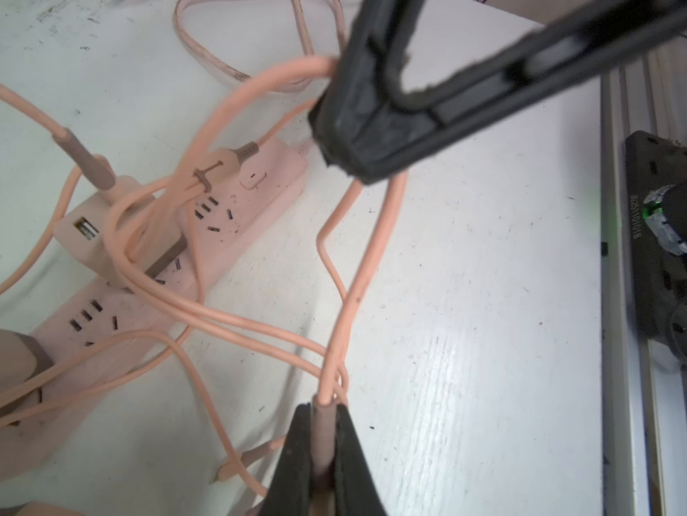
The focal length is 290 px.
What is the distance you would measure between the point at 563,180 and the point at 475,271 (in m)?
0.135

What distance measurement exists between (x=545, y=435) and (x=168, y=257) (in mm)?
251

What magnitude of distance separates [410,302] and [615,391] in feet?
0.481

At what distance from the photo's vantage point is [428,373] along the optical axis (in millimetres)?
193

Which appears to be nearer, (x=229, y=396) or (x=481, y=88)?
(x=481, y=88)

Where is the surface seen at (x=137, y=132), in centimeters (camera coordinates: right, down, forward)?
(-17.1, -9.7, 22.6)

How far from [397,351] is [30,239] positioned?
25.8cm

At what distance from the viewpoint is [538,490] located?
7.04 inches

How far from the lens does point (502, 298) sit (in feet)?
0.729

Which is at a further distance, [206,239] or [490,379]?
[490,379]

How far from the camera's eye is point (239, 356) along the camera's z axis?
0.177 m

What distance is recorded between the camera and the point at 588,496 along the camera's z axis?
0.183 meters

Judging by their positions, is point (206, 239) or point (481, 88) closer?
point (481, 88)

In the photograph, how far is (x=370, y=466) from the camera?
16.8 cm

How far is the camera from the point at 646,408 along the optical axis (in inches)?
8.21

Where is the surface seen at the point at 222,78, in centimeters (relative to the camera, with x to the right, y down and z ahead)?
(-11.5, -15.8, 26.2)

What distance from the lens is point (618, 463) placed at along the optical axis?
0.194m
